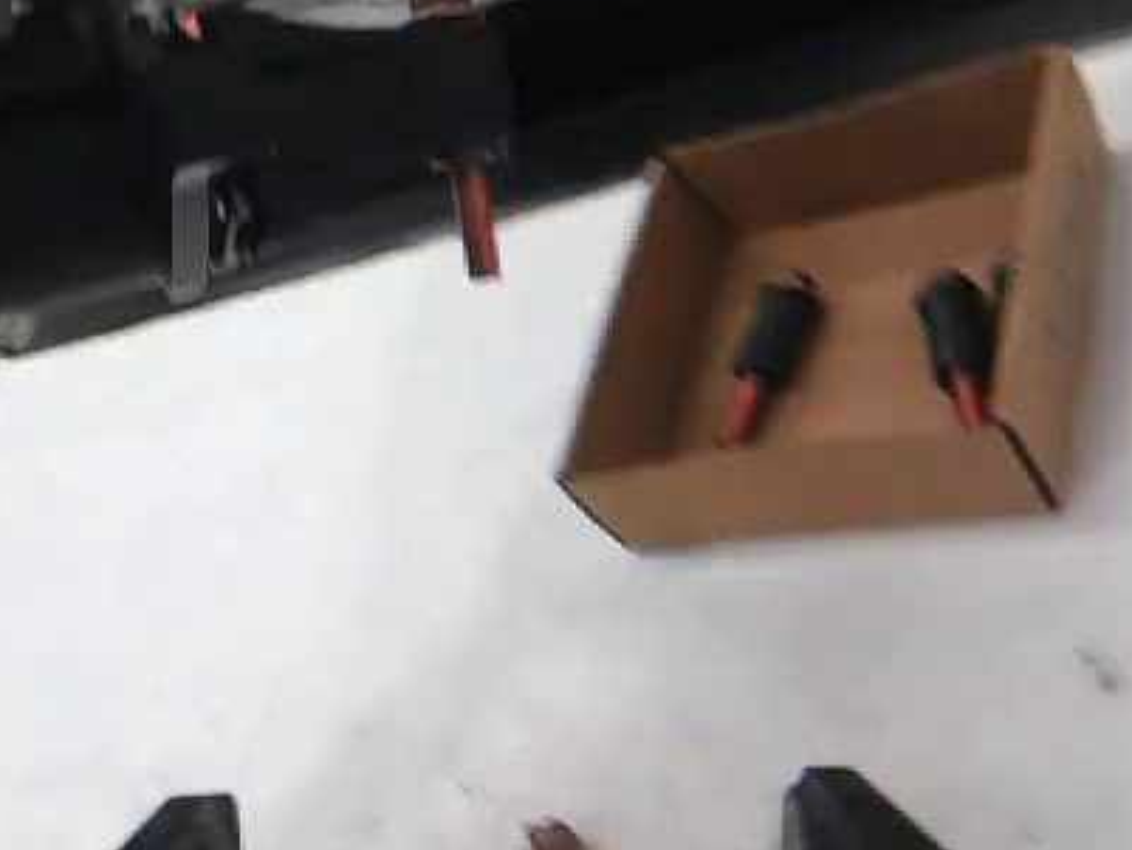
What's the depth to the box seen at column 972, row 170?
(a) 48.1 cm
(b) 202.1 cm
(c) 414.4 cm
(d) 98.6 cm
a
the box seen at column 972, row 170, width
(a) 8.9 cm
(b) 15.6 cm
b
